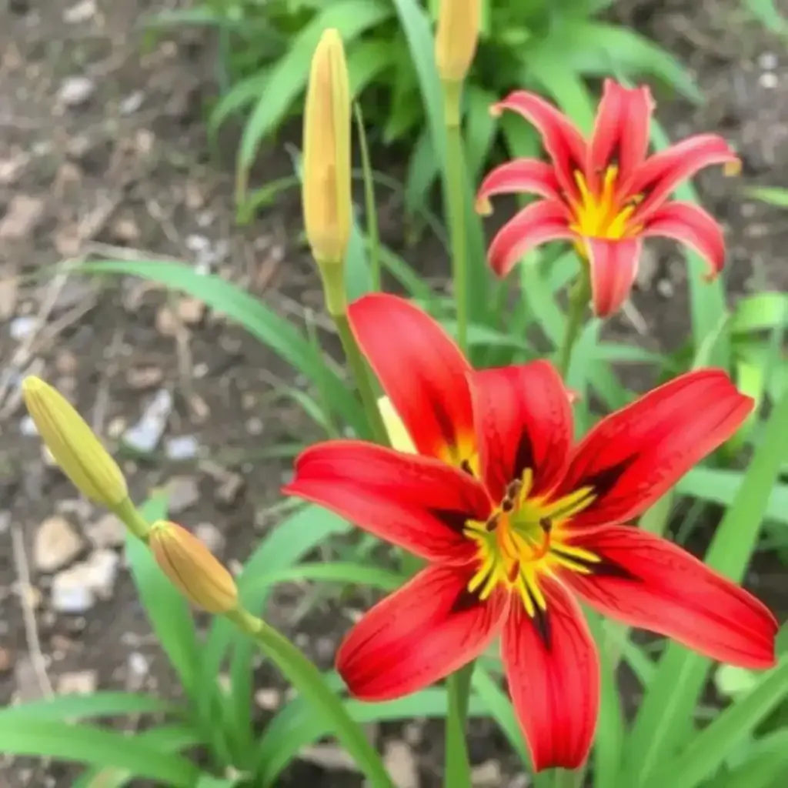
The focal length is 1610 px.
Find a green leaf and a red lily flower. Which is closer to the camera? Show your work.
Green leaf: at (250, 322), depth ≈ 65.0 cm
Red lily flower: at (525, 527), depth ≈ 46.5 cm
Depths: 46.5 < 65.0
Answer: red lily flower
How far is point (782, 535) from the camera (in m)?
0.714
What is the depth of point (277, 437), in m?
0.801
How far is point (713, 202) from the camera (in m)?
0.895
